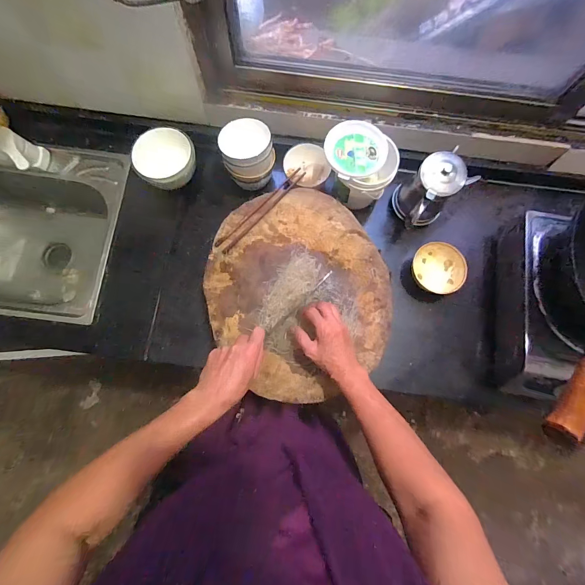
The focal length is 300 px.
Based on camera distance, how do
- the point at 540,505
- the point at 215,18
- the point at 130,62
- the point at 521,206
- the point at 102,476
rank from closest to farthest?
1. the point at 102,476
2. the point at 215,18
3. the point at 130,62
4. the point at 521,206
5. the point at 540,505

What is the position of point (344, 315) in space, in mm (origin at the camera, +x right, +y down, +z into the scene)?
(102, 46, 595)

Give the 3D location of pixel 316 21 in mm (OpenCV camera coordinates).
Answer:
(63, -718, 804)

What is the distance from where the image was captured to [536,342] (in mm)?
575

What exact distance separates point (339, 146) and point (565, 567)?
1724 millimetres

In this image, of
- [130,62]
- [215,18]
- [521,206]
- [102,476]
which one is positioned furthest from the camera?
[521,206]

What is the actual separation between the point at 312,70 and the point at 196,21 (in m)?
0.237

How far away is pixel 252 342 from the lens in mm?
458

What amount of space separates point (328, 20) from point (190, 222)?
64.9 centimetres

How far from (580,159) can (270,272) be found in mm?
702

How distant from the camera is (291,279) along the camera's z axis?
23.13 inches

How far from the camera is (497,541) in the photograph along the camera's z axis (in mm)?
1244

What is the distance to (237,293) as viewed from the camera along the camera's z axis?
23.53 inches

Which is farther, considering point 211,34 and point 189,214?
point 189,214

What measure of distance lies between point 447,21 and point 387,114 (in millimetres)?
265

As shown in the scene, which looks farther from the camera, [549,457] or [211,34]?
[549,457]

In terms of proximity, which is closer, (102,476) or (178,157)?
(102,476)

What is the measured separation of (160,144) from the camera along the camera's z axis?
25.55 inches

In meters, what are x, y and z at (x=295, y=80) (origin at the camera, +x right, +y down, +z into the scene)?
(0.006, -0.450, 0.643)

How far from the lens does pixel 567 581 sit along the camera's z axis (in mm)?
1146

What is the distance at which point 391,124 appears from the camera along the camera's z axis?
2.112 ft

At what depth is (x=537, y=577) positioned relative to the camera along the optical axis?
1.166m

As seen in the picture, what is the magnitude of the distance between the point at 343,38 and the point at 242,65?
0.271 m
